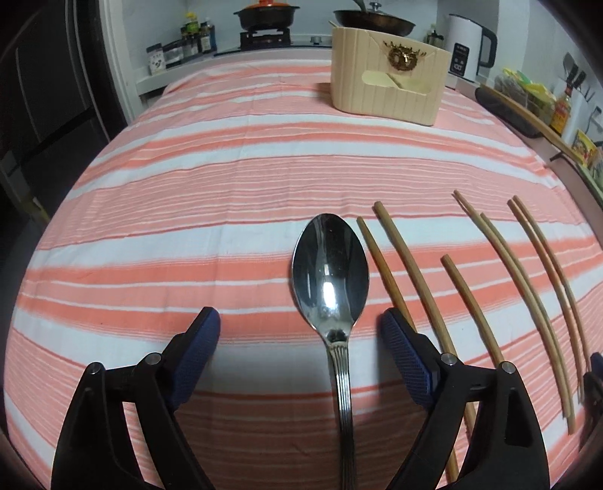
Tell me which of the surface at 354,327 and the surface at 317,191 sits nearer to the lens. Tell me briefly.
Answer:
The surface at 354,327 is nearer the lens.
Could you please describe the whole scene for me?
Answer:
The view looks across a table covered with a red and white striped cloth, with a metal spoon and several thin wooden sticks lying on it and a cream-coloured container at the far end. Behind the table is a kitchen area with pans, small jars and a white and black kettle. Dark gripper fingers with blue pads reach in from the bottom of the picture.
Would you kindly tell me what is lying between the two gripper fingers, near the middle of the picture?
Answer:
It is a shiny metal spoon.
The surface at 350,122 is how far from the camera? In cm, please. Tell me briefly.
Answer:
Roughly 25 centimeters.
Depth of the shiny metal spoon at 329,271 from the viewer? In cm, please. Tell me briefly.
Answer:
Looks like 11 centimeters.
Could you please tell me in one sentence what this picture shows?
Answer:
A robot gripper is positioned over a table with a striped cloth, where a metal spoon and several wooden sticks that look like chopsticks are laid out.
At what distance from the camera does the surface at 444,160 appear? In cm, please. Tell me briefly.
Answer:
I'd say 21 centimeters.
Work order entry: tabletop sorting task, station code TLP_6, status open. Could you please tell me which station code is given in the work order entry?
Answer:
The station code given is TLP_6.
